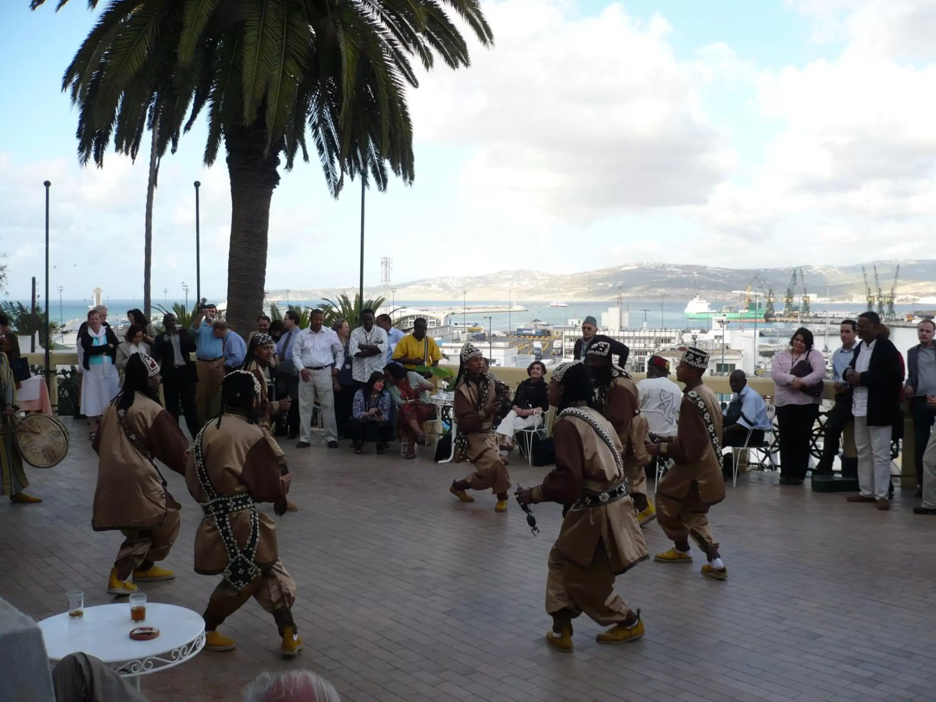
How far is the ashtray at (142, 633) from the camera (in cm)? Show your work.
Edge pixels: (129, 633), (159, 633)
True size ≈ 14.6 cm
Size in pixels = 159 − 129 = 30 px
Focal length ≈ 980 px
Depth = focal length × true size ÷ size in pixels = 980 × 14.6 ÷ 30 = 476.9 cm
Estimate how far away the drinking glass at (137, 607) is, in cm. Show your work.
Edge pixels: (138, 592), (138, 622)
True size ≈ 15.0 cm
Size in pixels = 622 − 592 = 30 px
Depth = focal length × true size ÷ size in pixels = 980 × 15.0 ÷ 30 = 490.0 cm
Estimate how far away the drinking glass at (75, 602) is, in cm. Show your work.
Edge pixels: (75, 589), (76, 618)
True size ≈ 14.2 cm
Size in pixels = √((76 − 75)² + (618 − 589)²) = 29 px
Depth = focal length × true size ÷ size in pixels = 980 × 14.2 ÷ 29 = 479.9 cm
